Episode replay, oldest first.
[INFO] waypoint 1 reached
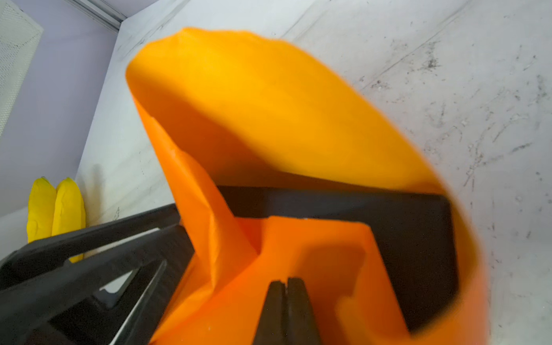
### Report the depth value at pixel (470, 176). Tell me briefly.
7.4 inches, roughly.

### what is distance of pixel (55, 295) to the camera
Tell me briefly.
That's 4.2 inches.

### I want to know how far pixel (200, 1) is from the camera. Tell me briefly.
Depth: 17.0 inches.

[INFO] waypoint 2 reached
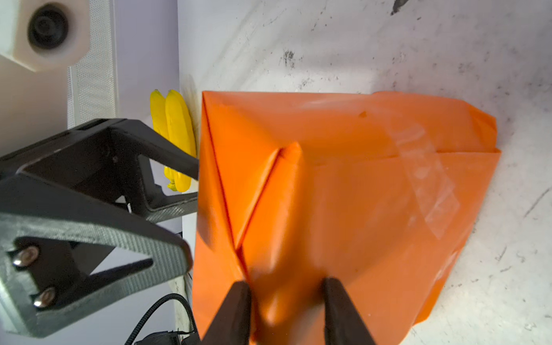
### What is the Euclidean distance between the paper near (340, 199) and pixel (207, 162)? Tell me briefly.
Just about 2.4 inches.

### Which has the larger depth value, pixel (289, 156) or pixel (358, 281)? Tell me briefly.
The farther one is pixel (358, 281).

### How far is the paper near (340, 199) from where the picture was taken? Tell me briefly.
About 3.1 inches from the camera.

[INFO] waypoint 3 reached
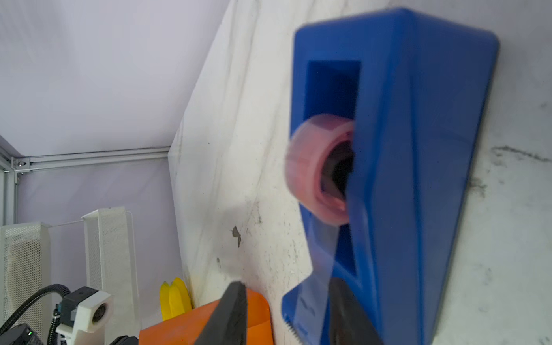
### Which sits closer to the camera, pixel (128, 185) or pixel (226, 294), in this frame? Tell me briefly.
Should be pixel (226, 294).

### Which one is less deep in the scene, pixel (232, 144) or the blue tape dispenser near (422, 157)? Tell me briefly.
Pretty sure it's the blue tape dispenser near (422, 157).

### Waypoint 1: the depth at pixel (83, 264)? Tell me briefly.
It's roughly 4.6 inches from the lens.

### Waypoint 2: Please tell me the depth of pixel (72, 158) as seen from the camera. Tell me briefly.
Depth: 5.5 inches.

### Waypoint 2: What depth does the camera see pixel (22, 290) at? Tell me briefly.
The depth is 4.6 inches.

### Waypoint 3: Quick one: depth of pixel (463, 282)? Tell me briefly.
The camera is 5.2 inches from pixel (463, 282).

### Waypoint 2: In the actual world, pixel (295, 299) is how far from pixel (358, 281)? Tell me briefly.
1.2 inches

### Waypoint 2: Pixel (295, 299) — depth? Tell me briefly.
Pixel (295, 299) sits about 3.4 inches away.

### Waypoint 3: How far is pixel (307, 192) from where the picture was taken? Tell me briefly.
That's 4.1 inches.

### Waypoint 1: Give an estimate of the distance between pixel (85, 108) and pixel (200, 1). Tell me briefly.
I get 13.4 inches.

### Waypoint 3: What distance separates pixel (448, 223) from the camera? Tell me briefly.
Its depth is about 4.7 inches.

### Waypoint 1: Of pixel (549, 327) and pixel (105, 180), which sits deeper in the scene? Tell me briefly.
I think pixel (105, 180).

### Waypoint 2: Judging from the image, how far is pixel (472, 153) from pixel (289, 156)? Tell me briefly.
Roughly 3.8 inches in a straight line.

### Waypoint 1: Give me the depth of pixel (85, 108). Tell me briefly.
Estimated at 22.4 inches.

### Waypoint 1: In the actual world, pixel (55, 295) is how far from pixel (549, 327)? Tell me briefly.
Straight line: 9.6 inches.

